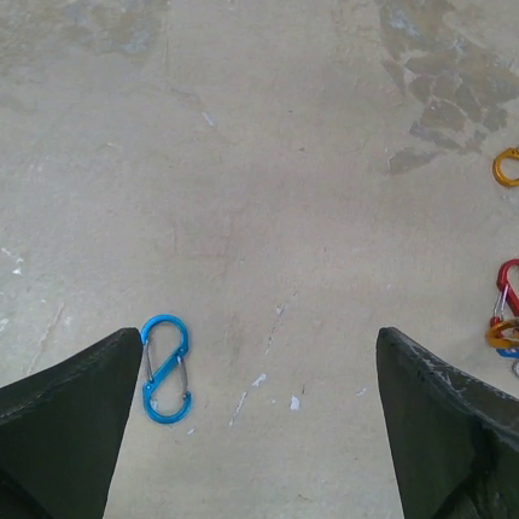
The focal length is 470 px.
1. Approaching the blue S-shaped clip at 174,361 to sweep it over to the red clip at 507,297: come at it from the right or left, in camera terms?
Left
2. Would the blue S-shaped clip at 174,361 have to move leftward in the picture to reach its centre?
No
3. Would a small rightward shift of the gripper, as seen by the wrist camera, take it away from or toward the red clip at 507,297?
Toward
